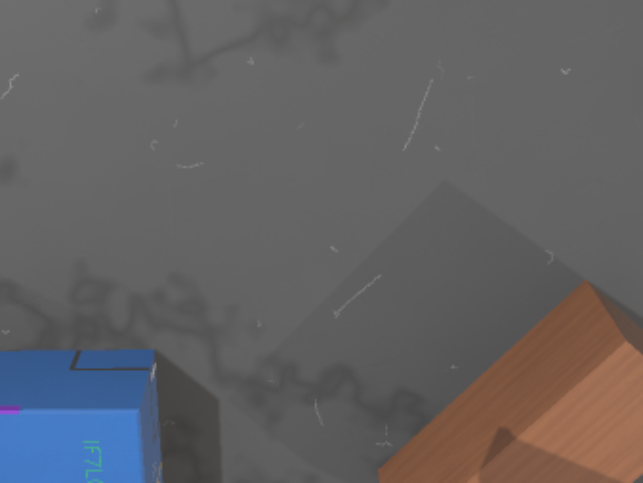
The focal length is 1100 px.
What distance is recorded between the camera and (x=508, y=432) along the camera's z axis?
11.00 inches

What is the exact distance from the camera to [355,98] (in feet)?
0.924

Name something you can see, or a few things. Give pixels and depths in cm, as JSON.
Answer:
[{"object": "block", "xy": [535, 445], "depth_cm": 27.6}]

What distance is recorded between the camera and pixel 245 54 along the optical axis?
10.89 inches

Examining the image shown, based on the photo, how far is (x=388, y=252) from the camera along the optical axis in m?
0.297

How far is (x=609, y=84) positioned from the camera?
0.928 ft

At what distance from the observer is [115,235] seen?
0.960 feet

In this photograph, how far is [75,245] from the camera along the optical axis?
11.54 inches

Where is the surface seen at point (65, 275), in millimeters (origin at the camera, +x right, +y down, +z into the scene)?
(-70, 9, 296)

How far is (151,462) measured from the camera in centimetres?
29.5
